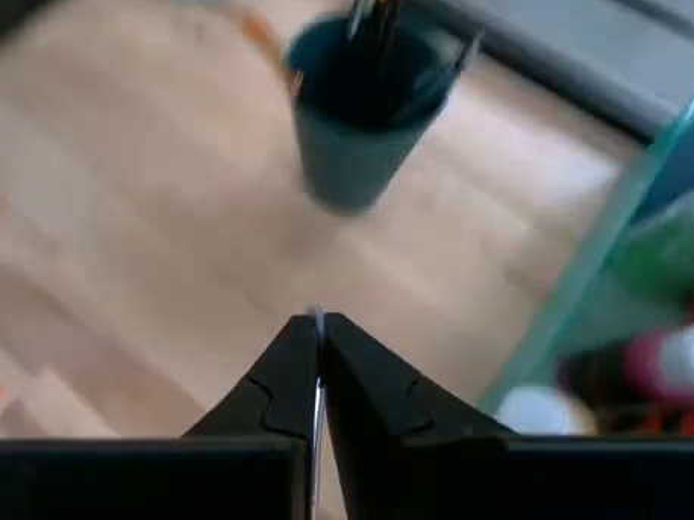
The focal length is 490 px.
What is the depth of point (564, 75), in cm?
35.3
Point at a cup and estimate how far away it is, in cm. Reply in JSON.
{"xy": [346, 102], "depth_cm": 28.6}
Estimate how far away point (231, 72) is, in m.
0.375
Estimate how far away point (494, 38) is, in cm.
36.4
